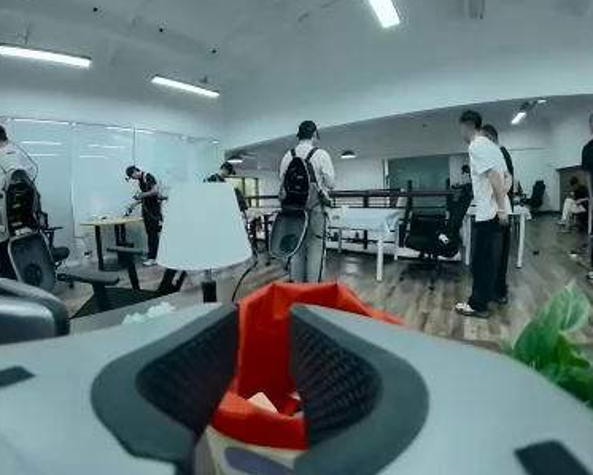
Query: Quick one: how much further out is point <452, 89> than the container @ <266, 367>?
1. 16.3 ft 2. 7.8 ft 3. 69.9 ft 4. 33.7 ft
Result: 2
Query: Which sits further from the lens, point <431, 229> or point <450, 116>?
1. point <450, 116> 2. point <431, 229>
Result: 1
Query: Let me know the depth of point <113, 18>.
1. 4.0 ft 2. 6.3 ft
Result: 2
